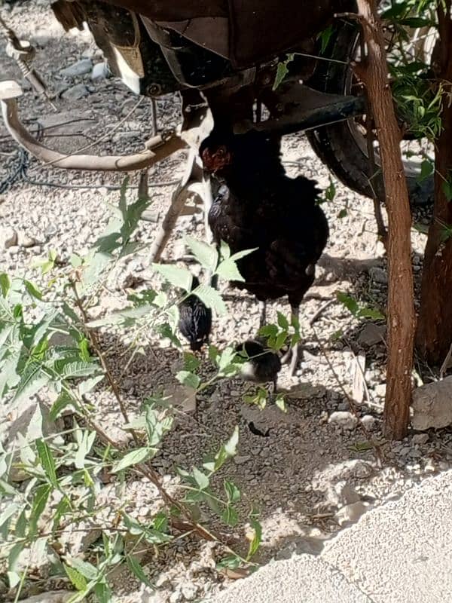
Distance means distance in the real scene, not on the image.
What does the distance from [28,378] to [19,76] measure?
3.21 meters

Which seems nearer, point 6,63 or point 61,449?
point 61,449

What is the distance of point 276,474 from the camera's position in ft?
6.89

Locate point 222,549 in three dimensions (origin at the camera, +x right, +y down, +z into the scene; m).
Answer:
(-0.01, 0.60, 1.89)

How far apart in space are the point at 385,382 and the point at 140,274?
97 centimetres

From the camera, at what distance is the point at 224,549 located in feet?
6.17

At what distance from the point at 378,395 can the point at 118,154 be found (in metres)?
1.72

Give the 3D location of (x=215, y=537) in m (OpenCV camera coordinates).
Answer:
(-0.03, 0.55, 1.84)

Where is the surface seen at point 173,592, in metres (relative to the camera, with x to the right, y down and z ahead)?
(-0.12, 0.67, 1.81)

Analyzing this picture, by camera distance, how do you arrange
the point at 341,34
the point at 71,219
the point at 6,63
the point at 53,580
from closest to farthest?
the point at 53,580
the point at 341,34
the point at 71,219
the point at 6,63

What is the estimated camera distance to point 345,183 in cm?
258

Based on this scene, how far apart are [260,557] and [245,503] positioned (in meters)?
0.17

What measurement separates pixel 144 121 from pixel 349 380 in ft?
6.03

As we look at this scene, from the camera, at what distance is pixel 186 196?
97.7 inches

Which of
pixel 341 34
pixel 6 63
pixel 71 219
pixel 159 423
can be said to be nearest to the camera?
pixel 159 423

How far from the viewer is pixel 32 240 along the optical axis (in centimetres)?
302

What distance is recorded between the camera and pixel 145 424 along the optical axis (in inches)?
58.7

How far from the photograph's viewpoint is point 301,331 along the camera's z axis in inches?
100

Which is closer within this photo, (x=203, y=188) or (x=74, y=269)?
(x=74, y=269)

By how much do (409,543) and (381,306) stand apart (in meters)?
1.07

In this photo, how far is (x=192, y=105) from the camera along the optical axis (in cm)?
220

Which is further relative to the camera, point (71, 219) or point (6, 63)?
point (6, 63)

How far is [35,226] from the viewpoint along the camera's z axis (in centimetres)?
311
